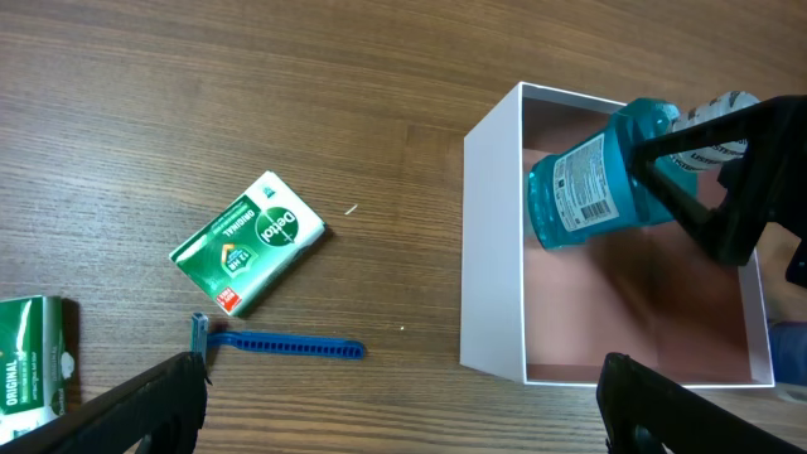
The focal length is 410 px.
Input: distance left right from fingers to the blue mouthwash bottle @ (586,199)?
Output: Probably 12.8 cm right.
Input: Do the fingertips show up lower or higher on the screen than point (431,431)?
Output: The fingertips are higher in the image.
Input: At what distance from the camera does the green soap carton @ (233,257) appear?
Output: Estimated at 26.4 cm.
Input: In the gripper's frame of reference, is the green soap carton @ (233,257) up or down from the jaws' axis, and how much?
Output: It's 6.1 cm down.
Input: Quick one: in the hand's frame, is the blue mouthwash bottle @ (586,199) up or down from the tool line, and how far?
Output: You'd move 3.5 cm down.
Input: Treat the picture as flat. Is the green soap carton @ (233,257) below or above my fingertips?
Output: The green soap carton @ (233,257) appears above the fingertips in the picture.
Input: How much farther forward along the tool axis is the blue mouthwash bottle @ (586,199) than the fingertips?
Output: Around 19.3 cm forward.
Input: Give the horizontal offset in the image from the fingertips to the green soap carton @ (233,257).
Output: Roughly 10.9 cm left.
